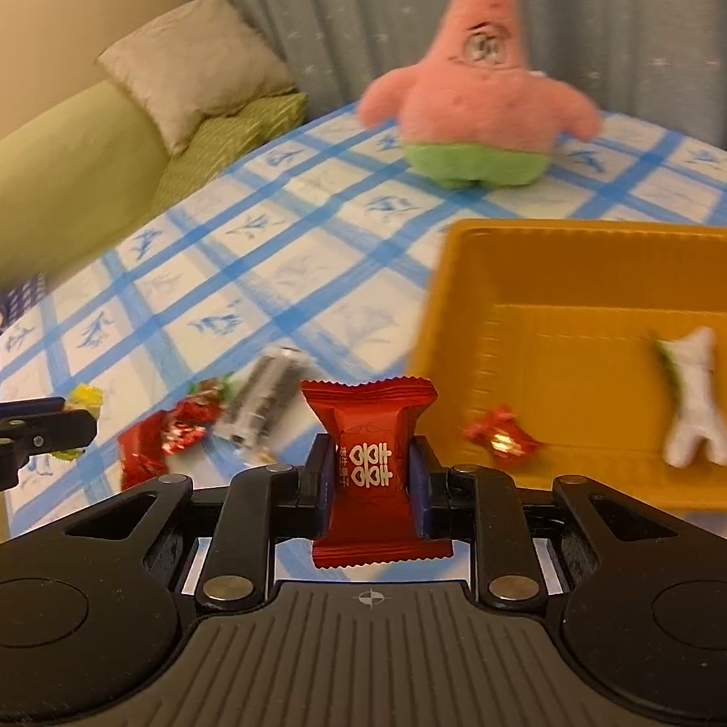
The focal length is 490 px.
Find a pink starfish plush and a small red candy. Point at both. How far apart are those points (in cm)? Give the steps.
Pink starfish plush: pixel (475, 95), depth ≈ 40.9 cm
Small red candy: pixel (502, 439), depth ≈ 28.4 cm
Offset in the image plane ≈ 28.4 cm
Depth offset = 40.9 - 28.4 = 12.5 cm
Distance = √(offset in the image plane² + depth offset²) = √(28.4² + 12.5²) = 31.0 cm
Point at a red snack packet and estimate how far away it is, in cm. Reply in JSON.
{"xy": [371, 466], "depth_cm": 13.2}
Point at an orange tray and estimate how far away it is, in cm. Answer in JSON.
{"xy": [620, 251], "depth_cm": 32.1}
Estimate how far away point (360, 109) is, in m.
0.482
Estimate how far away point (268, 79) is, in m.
1.224
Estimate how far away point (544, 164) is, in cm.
46.1
